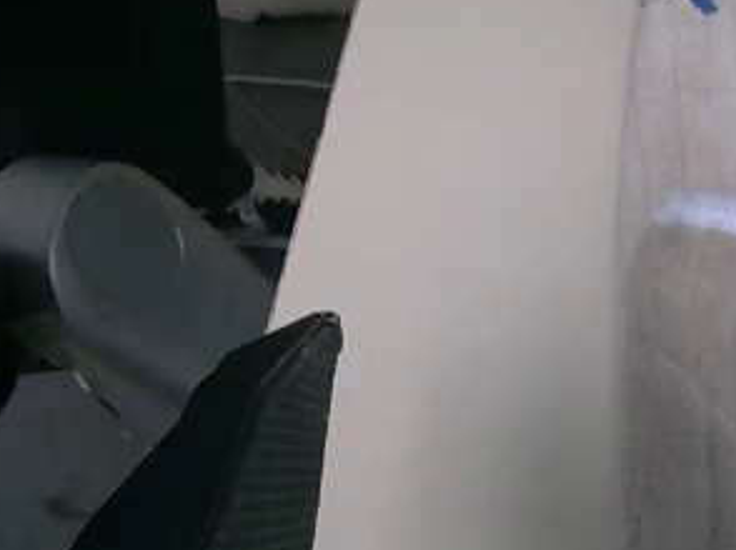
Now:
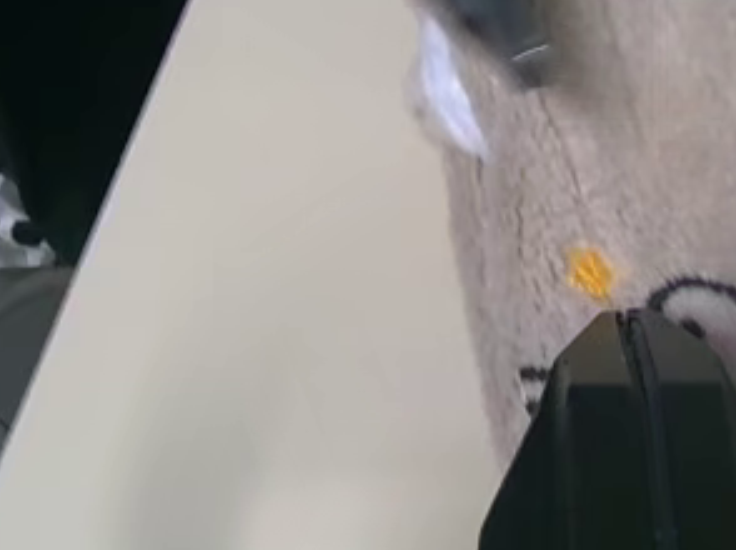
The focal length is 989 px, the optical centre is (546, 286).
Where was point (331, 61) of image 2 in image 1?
[430, 39]
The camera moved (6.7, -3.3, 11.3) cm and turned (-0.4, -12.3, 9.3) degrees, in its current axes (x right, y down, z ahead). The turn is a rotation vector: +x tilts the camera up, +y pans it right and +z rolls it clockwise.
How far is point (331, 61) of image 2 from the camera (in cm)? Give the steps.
Same point in image 1: (430, 39)
Lens distortion: small
Corrected for the turn = (430, 39) rotated by (0.4, 12.3, -9.3) degrees = (603, 38)
Shift in x = 603 − 331 = 272 px
Pixels from centre = 603 − 546 = 57 px
Depth = (focal length × move right − pixels from centre × move ahead) / shift = (989 × 6.7 − 57 × 11.3) / 272 = (6626.3 − 644.1) / 272 = 5982.2 / 272 = 22.0 cm
